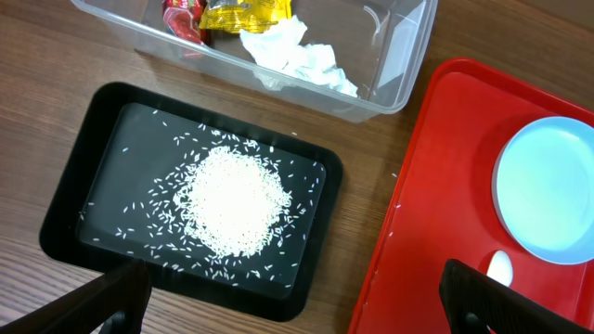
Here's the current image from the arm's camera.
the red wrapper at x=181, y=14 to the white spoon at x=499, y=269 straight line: 47.3 cm
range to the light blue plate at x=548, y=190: 39.1 cm
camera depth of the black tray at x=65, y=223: 30.5 cm
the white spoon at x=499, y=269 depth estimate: 36.9 cm
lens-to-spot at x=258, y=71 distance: 27.1 cm
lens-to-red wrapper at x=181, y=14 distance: 31.3 cm
